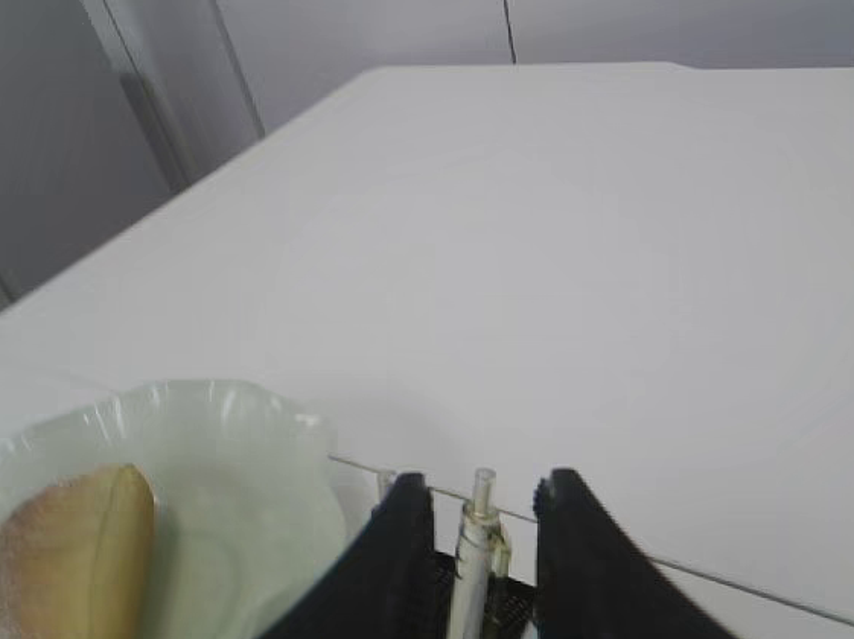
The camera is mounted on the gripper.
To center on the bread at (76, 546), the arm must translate left.
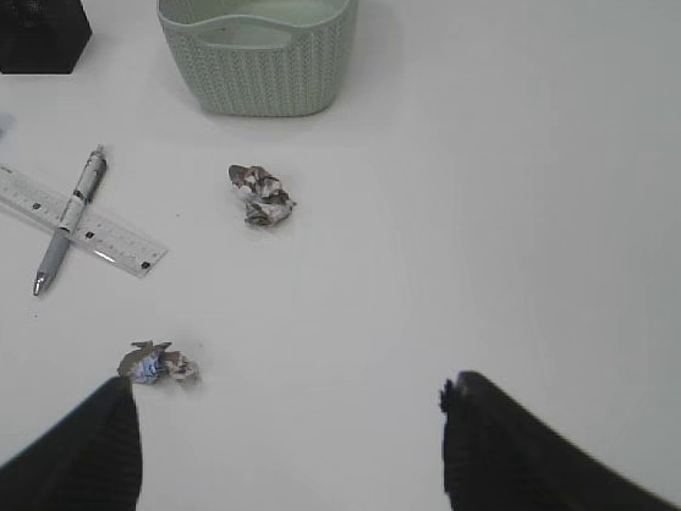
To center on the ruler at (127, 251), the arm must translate left.
